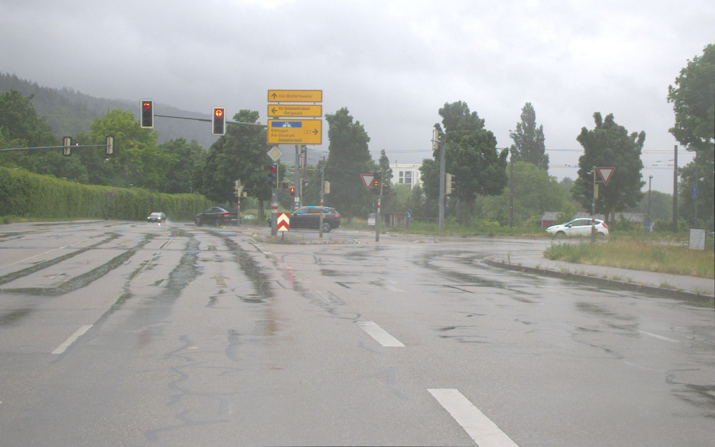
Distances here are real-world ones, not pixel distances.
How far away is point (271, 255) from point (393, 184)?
6.67 m

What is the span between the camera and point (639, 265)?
1288 inches

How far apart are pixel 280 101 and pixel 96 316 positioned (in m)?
43.7

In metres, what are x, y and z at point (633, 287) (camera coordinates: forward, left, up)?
(26.60, -5.80, -1.41)

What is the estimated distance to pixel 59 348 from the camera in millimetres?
13411

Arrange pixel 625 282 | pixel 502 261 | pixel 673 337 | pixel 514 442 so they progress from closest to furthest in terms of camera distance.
pixel 514 442 → pixel 673 337 → pixel 625 282 → pixel 502 261

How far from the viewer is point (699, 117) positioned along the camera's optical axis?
53.2 m

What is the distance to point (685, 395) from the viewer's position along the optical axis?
35.0ft

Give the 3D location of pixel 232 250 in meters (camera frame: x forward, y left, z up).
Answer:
(60.04, 5.79, -1.46)

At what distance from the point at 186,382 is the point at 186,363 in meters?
1.27

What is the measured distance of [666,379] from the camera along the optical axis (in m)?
11.3

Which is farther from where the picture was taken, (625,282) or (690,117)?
(690,117)

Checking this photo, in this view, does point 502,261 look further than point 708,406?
Yes

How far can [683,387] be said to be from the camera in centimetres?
1097

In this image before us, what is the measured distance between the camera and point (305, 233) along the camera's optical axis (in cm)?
5315

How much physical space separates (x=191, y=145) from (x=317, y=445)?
52371mm

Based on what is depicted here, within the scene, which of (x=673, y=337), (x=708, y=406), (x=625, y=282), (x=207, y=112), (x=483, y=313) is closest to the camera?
(x=708, y=406)

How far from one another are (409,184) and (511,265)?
888 inches

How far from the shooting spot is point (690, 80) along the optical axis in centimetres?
5492

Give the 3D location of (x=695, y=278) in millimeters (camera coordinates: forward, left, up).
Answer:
(28151, -7517, -1308)

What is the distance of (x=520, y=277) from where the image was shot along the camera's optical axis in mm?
36613

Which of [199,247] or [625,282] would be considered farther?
[199,247]

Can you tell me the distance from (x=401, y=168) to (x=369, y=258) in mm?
4506
